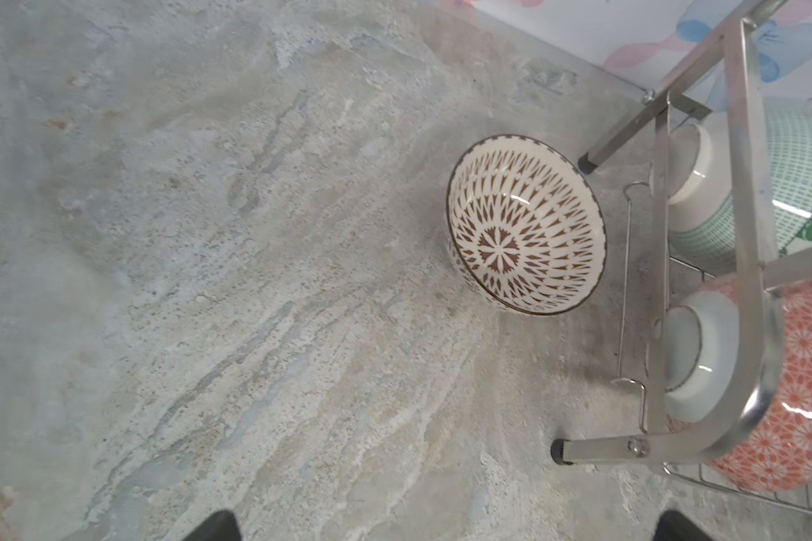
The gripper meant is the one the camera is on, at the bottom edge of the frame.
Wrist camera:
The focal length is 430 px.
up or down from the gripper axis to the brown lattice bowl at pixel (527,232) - Down.
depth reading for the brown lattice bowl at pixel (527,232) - 0.317 m.
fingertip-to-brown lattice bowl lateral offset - Right by 0.059 m.
